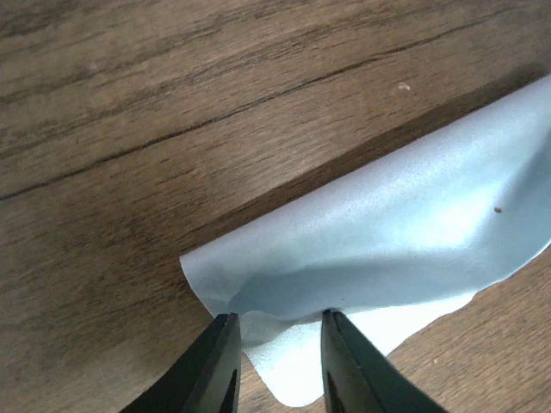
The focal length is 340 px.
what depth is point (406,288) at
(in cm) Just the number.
11.4
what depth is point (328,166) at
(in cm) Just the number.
10.2
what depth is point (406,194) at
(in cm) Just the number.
10.0
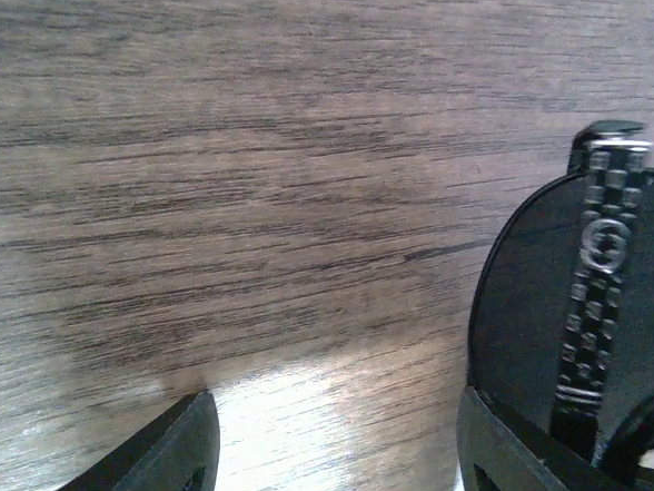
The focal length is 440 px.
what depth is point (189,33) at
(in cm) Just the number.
7.8
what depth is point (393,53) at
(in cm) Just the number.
9.1
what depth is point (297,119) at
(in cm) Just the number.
8.8
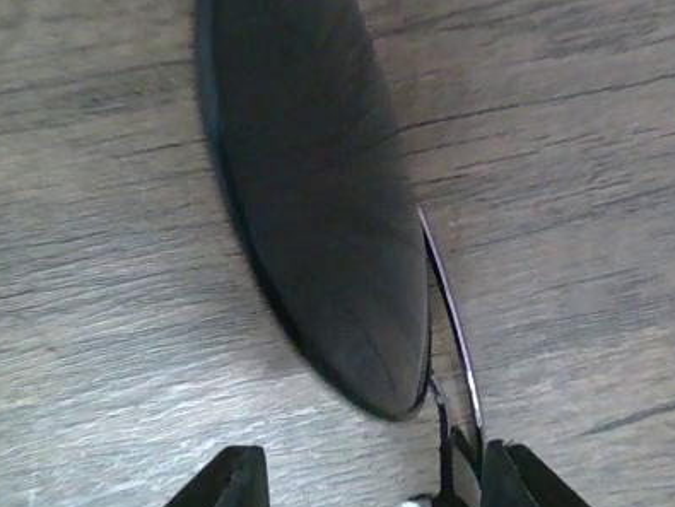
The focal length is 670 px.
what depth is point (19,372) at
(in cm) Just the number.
11.2
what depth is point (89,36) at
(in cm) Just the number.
9.5
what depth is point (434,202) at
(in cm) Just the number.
10.3
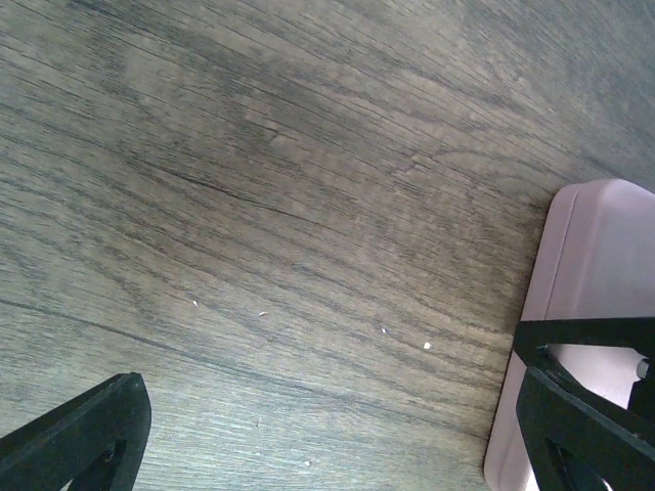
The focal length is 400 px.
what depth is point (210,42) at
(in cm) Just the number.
14.2
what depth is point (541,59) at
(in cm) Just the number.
19.8
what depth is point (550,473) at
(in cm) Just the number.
8.2
